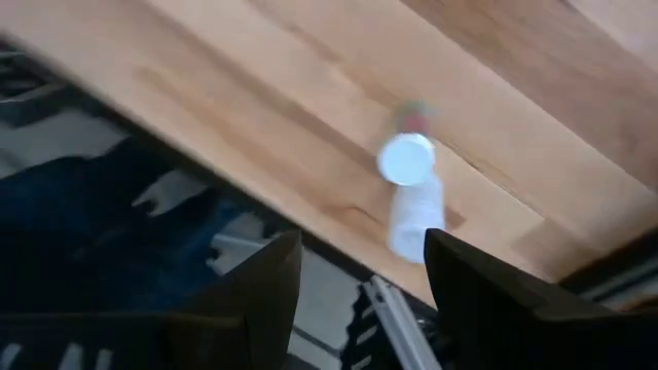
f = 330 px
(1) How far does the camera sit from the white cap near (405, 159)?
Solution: Around 17.2cm.
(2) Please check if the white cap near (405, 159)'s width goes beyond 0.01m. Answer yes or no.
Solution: Yes
